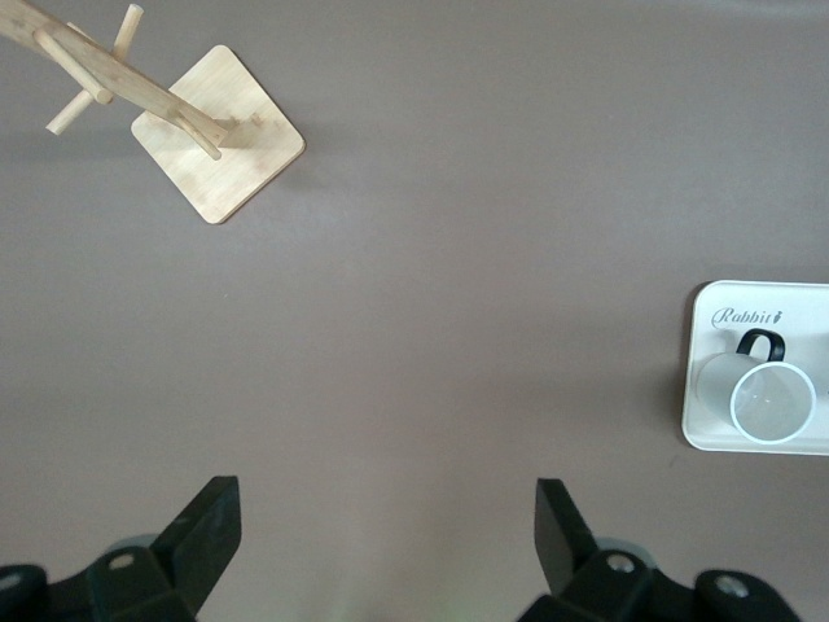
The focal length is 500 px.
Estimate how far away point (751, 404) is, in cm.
63.8
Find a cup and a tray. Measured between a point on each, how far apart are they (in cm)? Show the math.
Cup: pixel (767, 398), depth ≈ 62.6 cm
Tray: pixel (729, 307), depth ≈ 63.1 cm
Offset in the image plane ≈ 12.3 cm
Depth offset = 63.1 - 62.6 = 0.5 cm
Total distance = √(offset in the image plane² + depth offset²) = √(12.3² + 0.5²) = 12.3 cm
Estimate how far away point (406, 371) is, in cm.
65.4
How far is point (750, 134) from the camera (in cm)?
61.0
